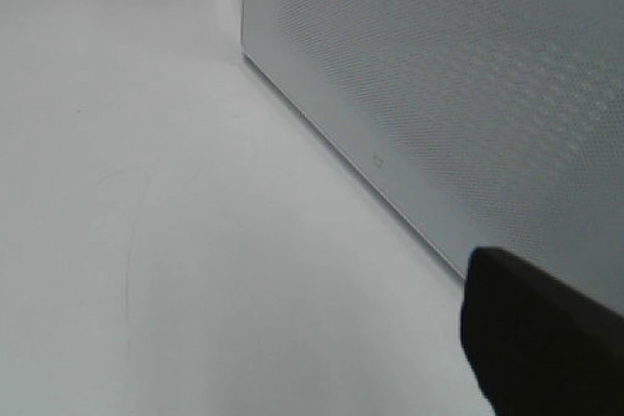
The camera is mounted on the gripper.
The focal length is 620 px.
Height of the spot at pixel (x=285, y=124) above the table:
0.0 centimeters
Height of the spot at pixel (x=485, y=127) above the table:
11.5 centimeters
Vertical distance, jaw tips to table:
23.7 centimeters
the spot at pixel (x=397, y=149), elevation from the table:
5.3 centimeters
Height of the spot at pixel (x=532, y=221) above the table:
8.7 centimeters
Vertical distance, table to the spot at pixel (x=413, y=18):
14.3 centimeters
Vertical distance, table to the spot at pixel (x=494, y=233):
5.8 centimeters
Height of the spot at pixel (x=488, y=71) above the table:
14.5 centimeters
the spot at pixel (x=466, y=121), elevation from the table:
11.0 centimeters
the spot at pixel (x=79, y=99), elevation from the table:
0.0 centimeters
